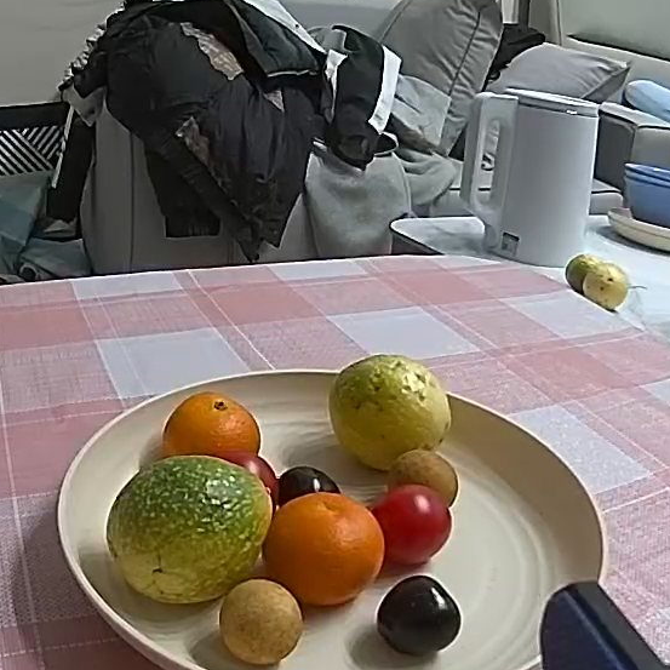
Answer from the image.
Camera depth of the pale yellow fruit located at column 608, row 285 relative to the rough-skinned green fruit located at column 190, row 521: farther.
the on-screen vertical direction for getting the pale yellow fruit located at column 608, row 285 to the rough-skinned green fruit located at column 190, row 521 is down
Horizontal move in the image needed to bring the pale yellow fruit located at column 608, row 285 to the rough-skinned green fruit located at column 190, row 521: left.
